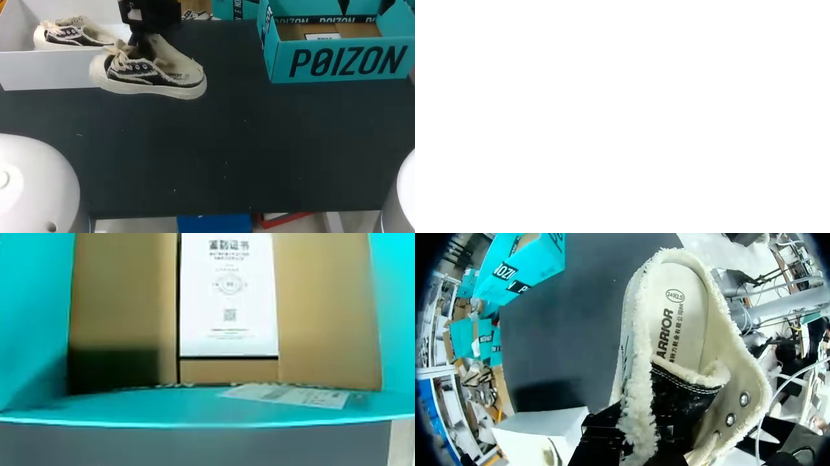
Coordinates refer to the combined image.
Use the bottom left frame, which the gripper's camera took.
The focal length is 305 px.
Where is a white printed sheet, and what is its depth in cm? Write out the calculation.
Location: (228, 288)
Edges: (179, 291), (274, 291)
Size in the image = 274 − 179 = 95 px
Physical size ≈ 11.2 cm
Depth = focal length × physical size / size in the image = 305 × 11.2 / 95 = 36.0 cm
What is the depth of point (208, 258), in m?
0.347
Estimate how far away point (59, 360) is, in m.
0.320
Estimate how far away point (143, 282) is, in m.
0.345
